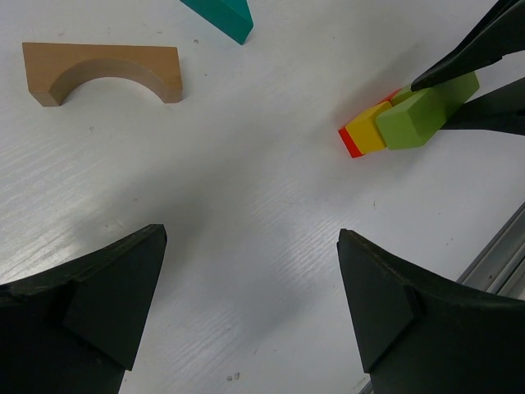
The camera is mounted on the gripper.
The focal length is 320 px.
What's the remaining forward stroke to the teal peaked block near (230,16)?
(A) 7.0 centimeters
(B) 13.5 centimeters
(B) 13.5 centimeters
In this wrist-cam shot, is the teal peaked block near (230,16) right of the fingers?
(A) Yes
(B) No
(B) No
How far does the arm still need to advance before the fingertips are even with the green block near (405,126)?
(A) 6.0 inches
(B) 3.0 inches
(B) 3.0 inches
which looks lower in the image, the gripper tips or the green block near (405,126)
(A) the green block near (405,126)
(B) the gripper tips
(B) the gripper tips
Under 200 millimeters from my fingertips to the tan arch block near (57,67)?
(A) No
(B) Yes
(B) Yes
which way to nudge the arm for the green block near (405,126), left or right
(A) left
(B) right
(B) right
